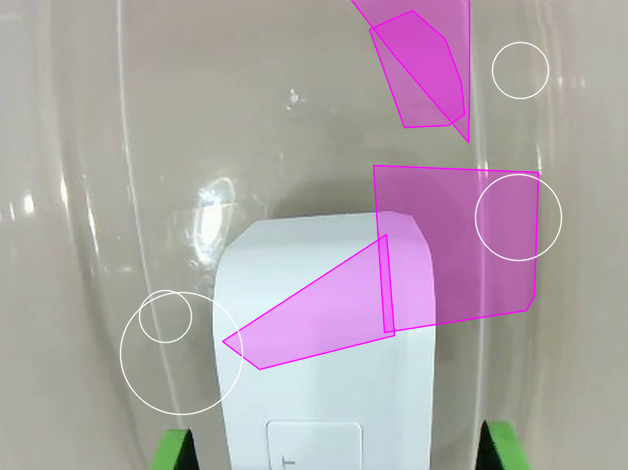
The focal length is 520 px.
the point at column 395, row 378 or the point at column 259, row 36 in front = point at column 395, row 378
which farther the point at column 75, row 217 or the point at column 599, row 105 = point at column 75, row 217
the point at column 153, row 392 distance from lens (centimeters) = 19.0
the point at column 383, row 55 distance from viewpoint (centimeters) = 15.9
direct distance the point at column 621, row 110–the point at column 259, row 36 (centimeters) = 12.0
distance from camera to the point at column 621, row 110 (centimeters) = 15.1
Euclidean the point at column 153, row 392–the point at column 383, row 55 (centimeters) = 14.6
